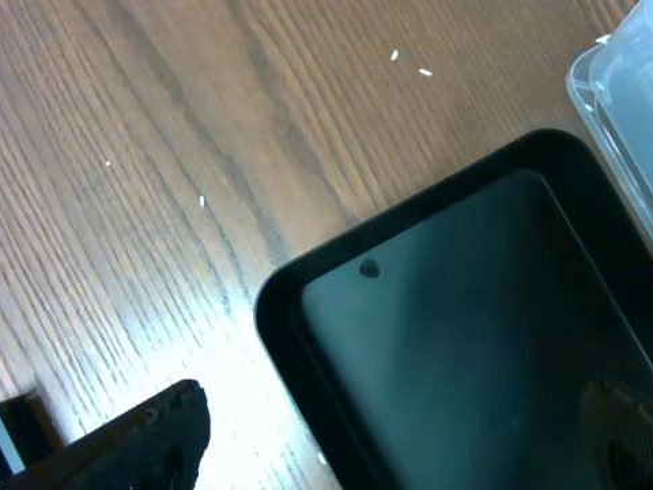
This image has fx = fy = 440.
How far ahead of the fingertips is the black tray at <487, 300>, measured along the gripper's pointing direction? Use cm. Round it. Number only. 15
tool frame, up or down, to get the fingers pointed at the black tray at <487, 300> down
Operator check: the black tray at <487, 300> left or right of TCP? right
